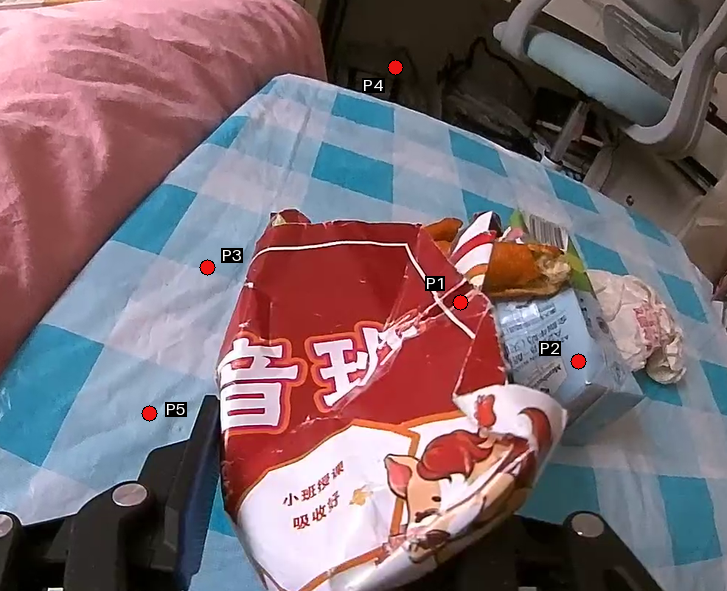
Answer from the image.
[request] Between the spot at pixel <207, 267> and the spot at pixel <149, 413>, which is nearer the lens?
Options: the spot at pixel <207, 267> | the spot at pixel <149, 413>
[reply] the spot at pixel <149, 413>
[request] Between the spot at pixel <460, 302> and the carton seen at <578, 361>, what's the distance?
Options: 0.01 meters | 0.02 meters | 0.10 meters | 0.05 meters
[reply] 0.10 meters
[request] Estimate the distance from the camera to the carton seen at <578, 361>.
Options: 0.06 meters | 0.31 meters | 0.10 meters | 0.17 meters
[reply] 0.17 meters
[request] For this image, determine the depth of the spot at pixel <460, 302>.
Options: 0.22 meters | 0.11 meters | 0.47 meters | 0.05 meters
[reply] 0.11 meters
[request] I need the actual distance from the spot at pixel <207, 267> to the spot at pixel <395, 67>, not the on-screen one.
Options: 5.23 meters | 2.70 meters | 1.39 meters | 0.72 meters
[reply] 1.39 meters
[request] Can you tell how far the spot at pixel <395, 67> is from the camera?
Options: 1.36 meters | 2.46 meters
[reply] 1.36 meters
